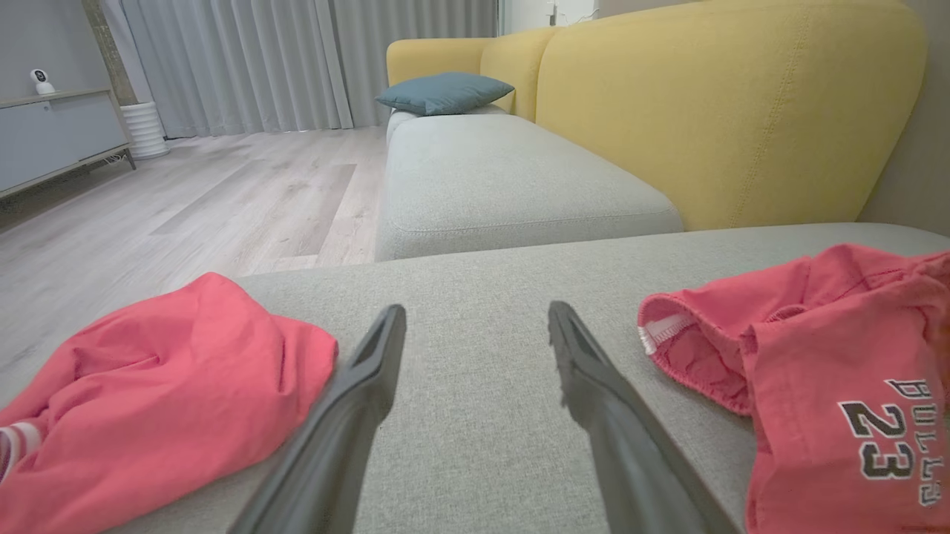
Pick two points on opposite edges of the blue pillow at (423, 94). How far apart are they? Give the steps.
Physical size ≈ 66.1 cm
Edges: (375, 97), (513, 90)
Size in pixels = sqrt((513 - 375)^2 + (97 - 90)^2) = 138 px
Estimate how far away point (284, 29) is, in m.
2.946
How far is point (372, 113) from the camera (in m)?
3.419
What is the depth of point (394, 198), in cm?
70.6
